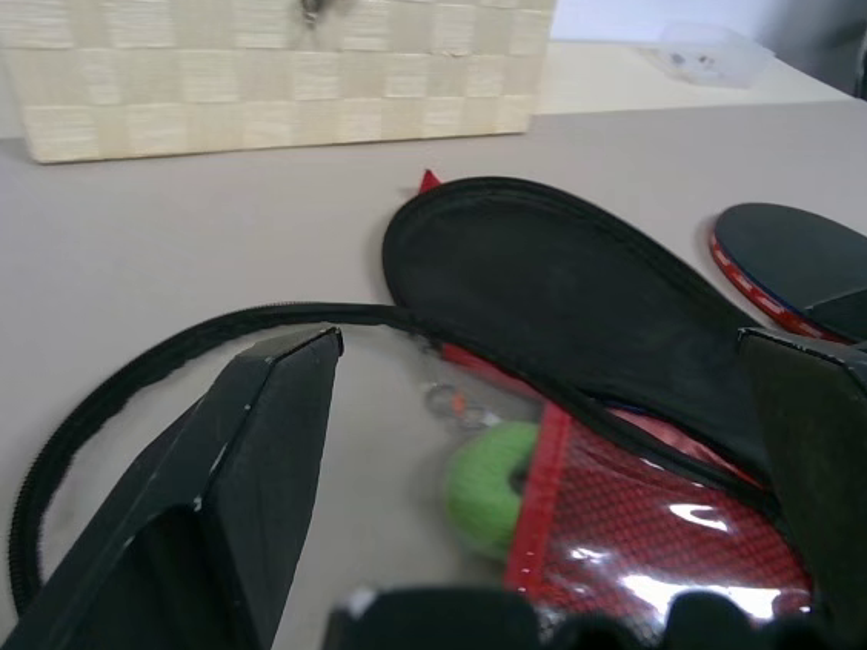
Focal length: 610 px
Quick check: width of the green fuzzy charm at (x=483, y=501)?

25 millimeters

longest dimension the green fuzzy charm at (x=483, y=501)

47 millimeters

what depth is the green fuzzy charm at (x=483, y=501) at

203 millimeters

